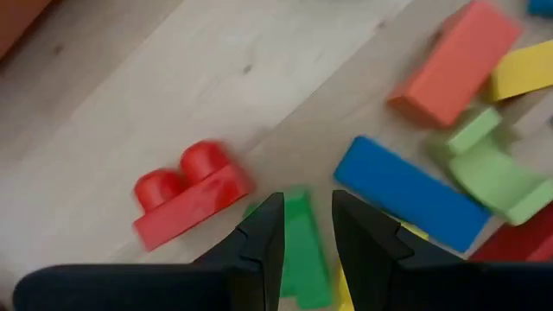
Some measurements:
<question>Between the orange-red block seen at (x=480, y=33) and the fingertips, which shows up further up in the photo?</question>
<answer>The orange-red block seen at (x=480, y=33)</answer>
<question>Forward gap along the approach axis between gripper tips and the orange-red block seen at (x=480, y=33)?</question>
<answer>Roughly 59 millimetres</answer>
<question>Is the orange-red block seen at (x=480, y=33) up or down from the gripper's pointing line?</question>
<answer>Up</answer>
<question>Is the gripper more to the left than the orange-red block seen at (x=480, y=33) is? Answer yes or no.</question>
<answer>Yes</answer>
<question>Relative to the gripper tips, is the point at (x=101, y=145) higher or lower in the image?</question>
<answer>Higher</answer>
